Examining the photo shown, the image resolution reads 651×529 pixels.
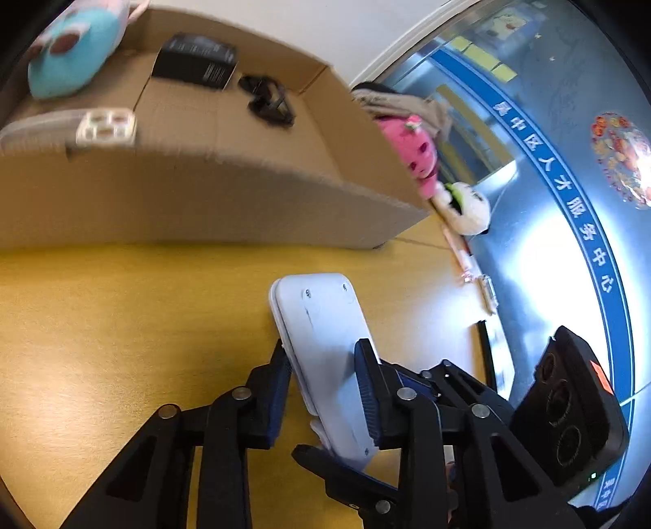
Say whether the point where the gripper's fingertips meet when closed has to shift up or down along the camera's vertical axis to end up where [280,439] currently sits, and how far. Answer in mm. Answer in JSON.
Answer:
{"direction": "down", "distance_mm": 59}

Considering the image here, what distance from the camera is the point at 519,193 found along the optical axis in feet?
1.789

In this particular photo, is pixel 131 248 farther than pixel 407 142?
No

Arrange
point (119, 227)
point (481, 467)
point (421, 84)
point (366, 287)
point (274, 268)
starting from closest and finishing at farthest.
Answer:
point (481, 467) → point (119, 227) → point (274, 268) → point (366, 287) → point (421, 84)

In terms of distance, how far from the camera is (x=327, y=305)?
13.1 centimetres

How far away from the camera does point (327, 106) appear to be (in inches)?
12.55

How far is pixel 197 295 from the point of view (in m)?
0.134

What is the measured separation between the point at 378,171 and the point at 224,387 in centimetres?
26.2

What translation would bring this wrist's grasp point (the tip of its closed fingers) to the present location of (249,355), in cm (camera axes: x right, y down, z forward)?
(-4.2, 0.9, 0.9)

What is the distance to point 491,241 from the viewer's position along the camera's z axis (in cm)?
64.3

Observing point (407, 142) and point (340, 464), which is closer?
point (340, 464)

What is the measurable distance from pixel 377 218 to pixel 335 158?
0.174 meters

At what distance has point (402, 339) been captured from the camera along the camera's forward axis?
24.1cm

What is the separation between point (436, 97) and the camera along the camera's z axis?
67.8 cm

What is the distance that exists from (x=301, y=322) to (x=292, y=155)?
0.211 meters

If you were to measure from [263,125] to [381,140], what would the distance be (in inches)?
5.53

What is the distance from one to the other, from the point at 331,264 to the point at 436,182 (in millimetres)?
462

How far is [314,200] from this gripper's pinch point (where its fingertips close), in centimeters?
8.0

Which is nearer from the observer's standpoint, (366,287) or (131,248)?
(131,248)

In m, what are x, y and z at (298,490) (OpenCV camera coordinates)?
(-0.014, 0.128, 0.113)

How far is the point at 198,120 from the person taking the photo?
7.28 inches

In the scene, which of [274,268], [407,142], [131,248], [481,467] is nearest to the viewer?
[481,467]

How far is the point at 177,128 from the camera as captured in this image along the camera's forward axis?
6.49 inches

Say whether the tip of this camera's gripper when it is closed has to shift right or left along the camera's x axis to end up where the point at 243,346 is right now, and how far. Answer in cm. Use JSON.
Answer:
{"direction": "left", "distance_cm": 4.6}

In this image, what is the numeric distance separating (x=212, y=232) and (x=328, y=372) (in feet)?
0.336

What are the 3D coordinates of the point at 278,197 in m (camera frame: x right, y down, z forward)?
(-0.022, -0.043, 0.123)

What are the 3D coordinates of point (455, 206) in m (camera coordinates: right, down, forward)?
(0.323, -0.181, 0.526)
